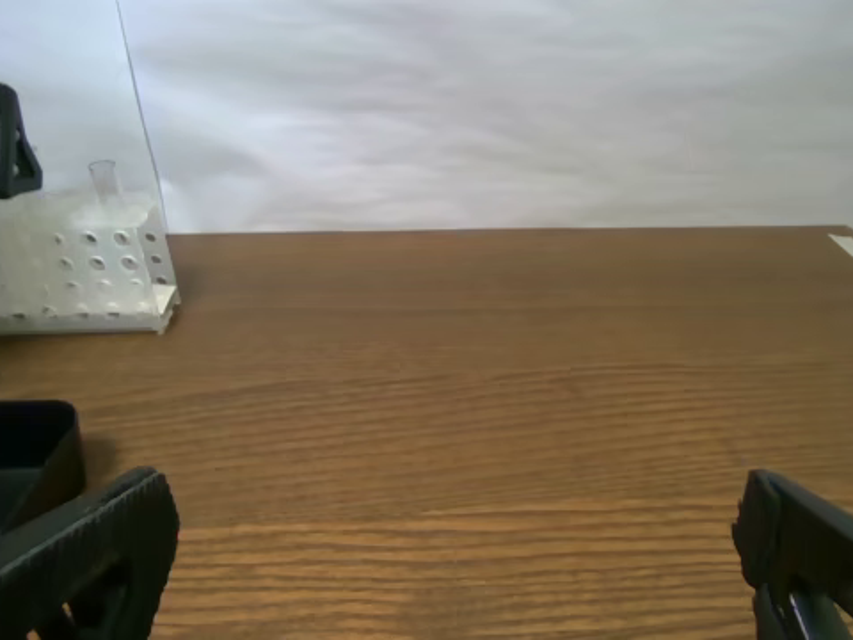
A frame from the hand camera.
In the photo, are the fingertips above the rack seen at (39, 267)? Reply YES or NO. NO.
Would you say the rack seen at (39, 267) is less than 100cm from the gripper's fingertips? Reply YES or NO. YES.
